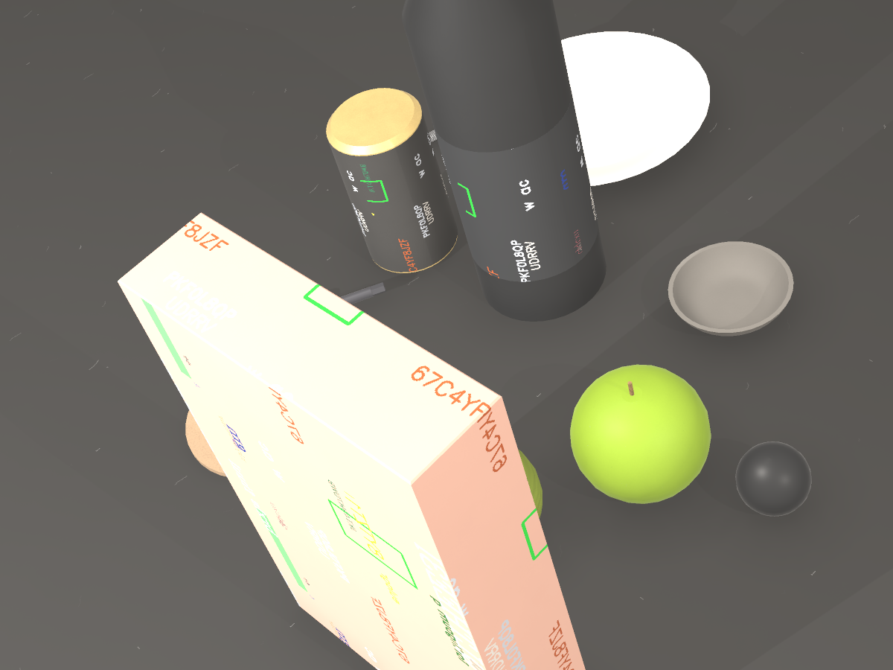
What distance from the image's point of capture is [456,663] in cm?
70.9

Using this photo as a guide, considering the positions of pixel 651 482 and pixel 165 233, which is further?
pixel 165 233

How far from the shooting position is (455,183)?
3.073 ft

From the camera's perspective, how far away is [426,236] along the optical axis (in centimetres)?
103.5

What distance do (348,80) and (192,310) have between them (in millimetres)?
601

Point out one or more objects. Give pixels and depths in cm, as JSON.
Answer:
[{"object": "bowl", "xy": [731, 288], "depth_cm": 98.1}, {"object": "box", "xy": [358, 461], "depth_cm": 60.0}]

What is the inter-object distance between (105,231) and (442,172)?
0.889 ft

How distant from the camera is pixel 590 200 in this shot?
967 millimetres

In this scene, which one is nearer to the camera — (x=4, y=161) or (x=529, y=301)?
(x=529, y=301)

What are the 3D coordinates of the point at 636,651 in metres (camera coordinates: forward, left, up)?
(0.827, -0.106, -0.176)

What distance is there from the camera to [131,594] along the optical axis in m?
0.929

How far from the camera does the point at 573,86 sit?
1151 millimetres

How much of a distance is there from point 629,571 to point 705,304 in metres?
0.204

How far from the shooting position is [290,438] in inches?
25.63

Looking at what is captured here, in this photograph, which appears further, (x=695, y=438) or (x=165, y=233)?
(x=165, y=233)

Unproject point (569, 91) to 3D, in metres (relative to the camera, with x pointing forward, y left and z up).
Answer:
(0.905, -0.075, 0.148)

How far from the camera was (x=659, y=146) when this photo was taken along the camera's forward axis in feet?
3.527

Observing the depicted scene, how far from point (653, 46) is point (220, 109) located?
36.1 centimetres
